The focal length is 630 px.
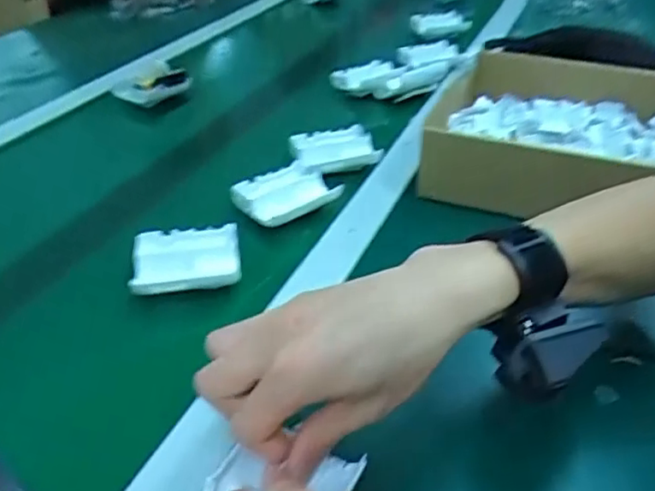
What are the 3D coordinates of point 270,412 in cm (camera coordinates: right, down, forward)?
(-2.7, 8.1, 30.2)

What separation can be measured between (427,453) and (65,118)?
64.9 cm

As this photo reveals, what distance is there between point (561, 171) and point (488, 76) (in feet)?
0.727

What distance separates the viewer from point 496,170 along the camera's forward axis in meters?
0.532

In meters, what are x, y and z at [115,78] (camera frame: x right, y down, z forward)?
(-0.254, -0.200, 0.751)

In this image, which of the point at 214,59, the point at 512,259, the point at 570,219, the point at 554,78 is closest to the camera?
the point at 512,259

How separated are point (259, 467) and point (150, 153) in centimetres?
59.7

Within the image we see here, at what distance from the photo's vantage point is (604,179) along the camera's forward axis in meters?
0.542

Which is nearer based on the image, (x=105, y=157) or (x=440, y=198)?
(x=440, y=198)

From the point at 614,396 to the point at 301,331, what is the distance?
22.7 centimetres

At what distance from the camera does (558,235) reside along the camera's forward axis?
0.344 metres

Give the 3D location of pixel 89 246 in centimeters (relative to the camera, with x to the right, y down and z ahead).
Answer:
(-23.7, 0.1, 62.2)

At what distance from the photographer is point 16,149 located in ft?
2.821

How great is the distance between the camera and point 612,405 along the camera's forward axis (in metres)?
0.398

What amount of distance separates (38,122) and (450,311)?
0.702 meters

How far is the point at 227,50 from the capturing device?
113.9 cm

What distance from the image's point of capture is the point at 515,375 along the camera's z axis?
0.322 m

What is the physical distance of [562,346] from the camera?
0.325 metres

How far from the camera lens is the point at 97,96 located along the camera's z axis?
30.39 inches

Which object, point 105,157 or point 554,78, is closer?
point 554,78

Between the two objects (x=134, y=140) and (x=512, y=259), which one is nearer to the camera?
(x=512, y=259)

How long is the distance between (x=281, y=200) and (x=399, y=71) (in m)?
0.301

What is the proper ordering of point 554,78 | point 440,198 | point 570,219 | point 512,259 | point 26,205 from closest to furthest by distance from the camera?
point 512,259, point 570,219, point 440,198, point 554,78, point 26,205
